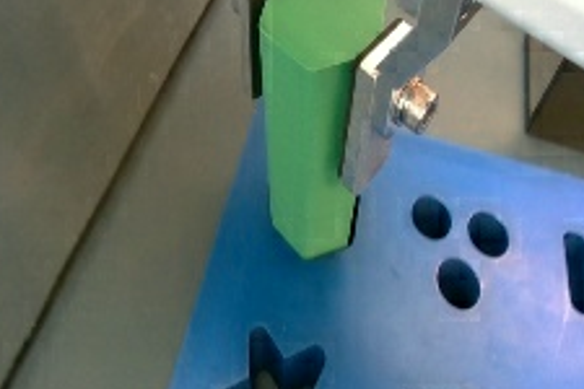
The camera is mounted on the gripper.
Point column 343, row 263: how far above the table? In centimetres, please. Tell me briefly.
Its height is 4.8 centimeters.
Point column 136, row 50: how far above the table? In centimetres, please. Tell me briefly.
It's 2.4 centimeters up.
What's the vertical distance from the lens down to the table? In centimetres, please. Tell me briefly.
It's 21.3 centimeters up.
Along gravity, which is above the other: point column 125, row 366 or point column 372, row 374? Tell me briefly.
It's point column 372, row 374.
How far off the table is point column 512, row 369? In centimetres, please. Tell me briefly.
Its height is 4.9 centimeters.
